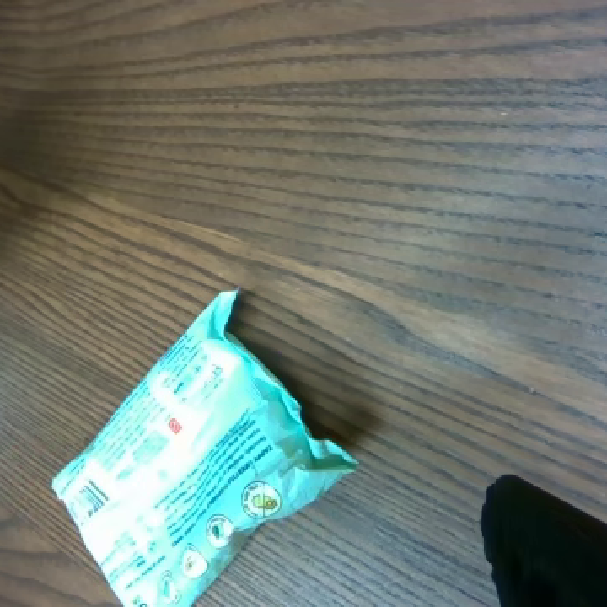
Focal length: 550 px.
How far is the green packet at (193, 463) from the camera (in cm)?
18.8
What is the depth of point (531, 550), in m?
0.083
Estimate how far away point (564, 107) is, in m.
0.162
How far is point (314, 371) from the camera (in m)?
0.198
